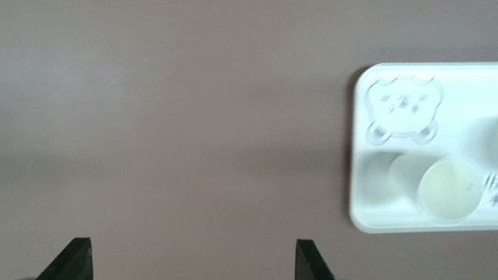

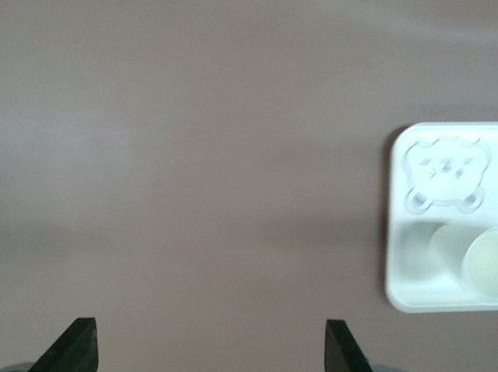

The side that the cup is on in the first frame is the right.
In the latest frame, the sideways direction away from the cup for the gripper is left.
